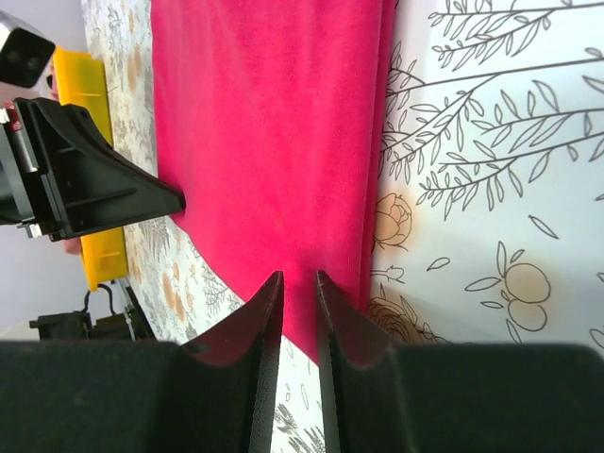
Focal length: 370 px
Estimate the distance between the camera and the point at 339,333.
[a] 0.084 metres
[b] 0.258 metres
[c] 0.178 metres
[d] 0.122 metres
[a]
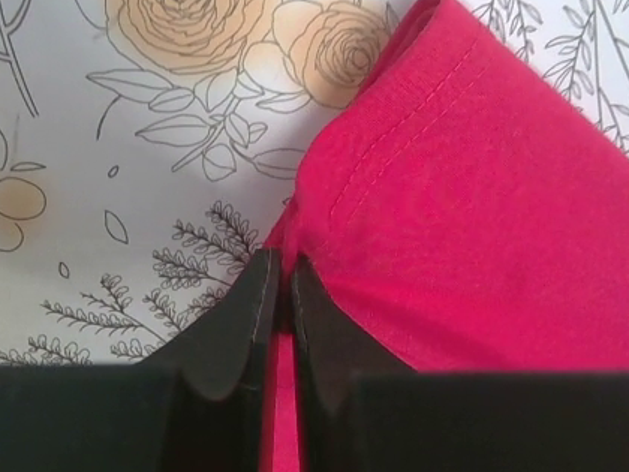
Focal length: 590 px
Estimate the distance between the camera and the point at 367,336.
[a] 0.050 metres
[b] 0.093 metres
[b]
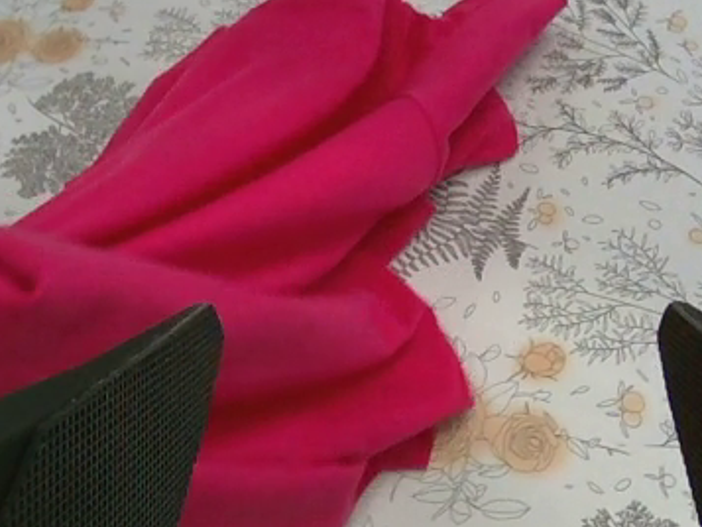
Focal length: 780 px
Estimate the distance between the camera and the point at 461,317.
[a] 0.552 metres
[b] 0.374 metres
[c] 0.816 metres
[b]
